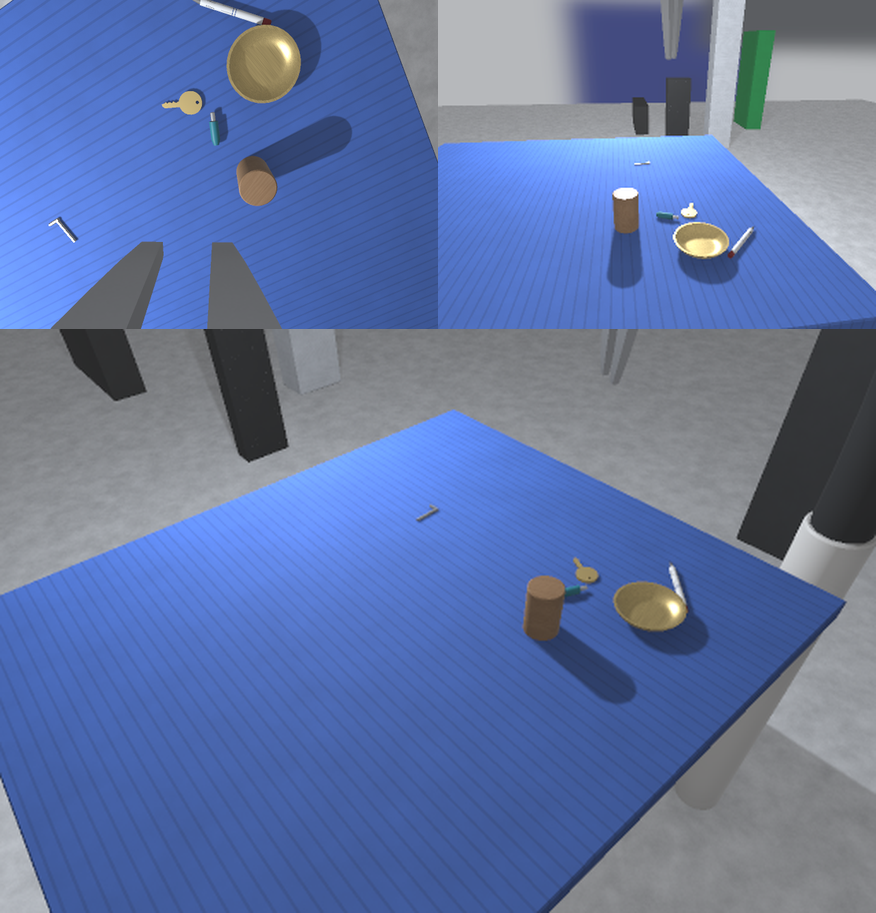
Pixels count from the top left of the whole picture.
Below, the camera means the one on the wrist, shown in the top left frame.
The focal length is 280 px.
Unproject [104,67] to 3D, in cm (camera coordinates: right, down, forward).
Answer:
(-13.5, -11.4, 32.6)

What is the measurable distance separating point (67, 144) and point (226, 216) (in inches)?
8.87

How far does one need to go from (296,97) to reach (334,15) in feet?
0.313

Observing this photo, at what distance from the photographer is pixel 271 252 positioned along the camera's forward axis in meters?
0.388

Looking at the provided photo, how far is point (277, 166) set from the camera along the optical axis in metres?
0.355

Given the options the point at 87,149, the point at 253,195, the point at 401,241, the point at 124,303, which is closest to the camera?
the point at 124,303

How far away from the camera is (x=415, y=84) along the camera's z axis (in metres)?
0.948

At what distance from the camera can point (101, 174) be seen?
361mm

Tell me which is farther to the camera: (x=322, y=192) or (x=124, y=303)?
(x=322, y=192)

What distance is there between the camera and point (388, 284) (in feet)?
1.309

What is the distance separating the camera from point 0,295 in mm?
415

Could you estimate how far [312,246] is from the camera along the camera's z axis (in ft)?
1.261

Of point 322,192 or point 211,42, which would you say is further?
point 322,192

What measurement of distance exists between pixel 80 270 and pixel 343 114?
1.377 feet

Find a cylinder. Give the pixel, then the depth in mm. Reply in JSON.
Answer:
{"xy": [256, 181], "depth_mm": 293}

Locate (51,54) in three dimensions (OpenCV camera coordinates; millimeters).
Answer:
(-197, -129, 323)

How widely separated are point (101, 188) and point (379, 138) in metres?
0.361

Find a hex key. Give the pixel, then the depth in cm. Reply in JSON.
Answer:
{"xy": [63, 228], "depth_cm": 37.8}

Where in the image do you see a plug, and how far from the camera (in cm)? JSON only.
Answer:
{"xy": [214, 129], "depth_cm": 33.3}

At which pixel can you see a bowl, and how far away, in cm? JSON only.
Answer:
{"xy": [264, 63], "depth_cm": 31.8}

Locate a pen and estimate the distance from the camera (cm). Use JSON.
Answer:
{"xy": [234, 11], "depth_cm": 30.1}

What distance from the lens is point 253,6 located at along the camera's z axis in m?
0.306
